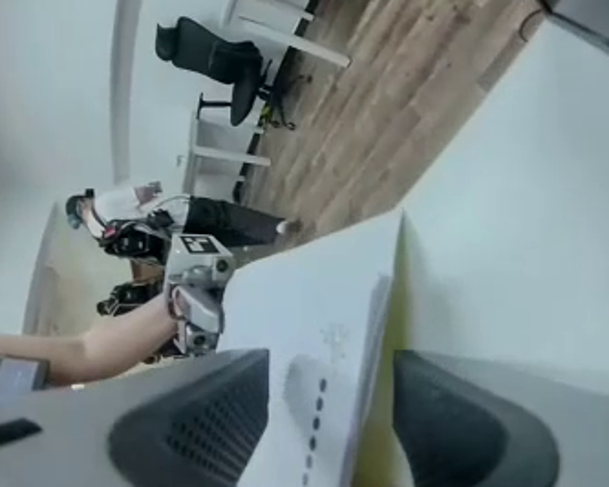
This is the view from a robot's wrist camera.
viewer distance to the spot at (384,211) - 117.0 cm
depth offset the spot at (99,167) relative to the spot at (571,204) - 235.1 cm
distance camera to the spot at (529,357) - 6.7 cm
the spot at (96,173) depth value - 244.3 cm
